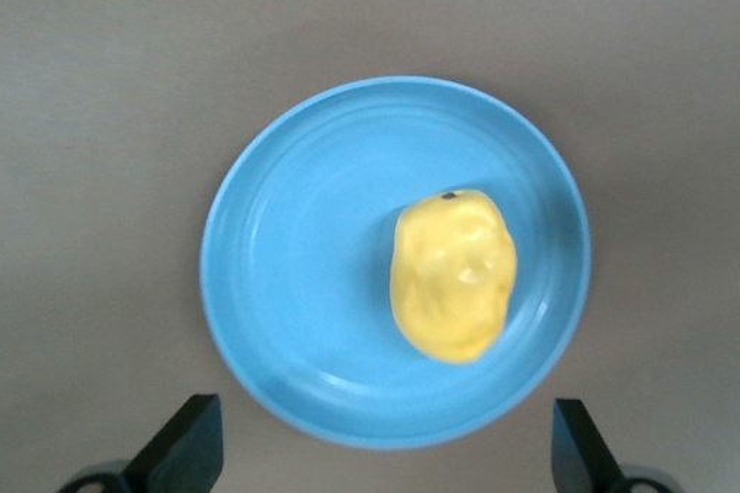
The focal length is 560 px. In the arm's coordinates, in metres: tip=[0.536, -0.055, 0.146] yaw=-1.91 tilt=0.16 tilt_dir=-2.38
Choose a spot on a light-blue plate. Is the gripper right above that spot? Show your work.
Light-blue plate: at (298, 239)
Where the gripper would land: (368, 269)
Offset right in the image: about -0.035 m
Offset up in the image: about 0.019 m
Image right, in the arm's axes = (cos(yaw), sin(yaw)) = (cos(-1.91), sin(-1.91)) = (-0.333, -0.943)
Image up, in the arm's axes = (-sin(yaw), cos(yaw)) = (0.943, -0.333)
Move = offset right * image right + offset up * image up = -0.035 * (-0.333, -0.943) + 0.019 * (0.943, -0.333) = (0.030, 0.027) m
Target = tip + move = (0.536, -0.055) + (0.030, 0.027) = (0.566, -0.028) m
Length of the move = sqrt(0.030^2 + 0.027^2) = 0.040 m
Lined up (within 0.02 m)? 0.040 >= 0.02, so no
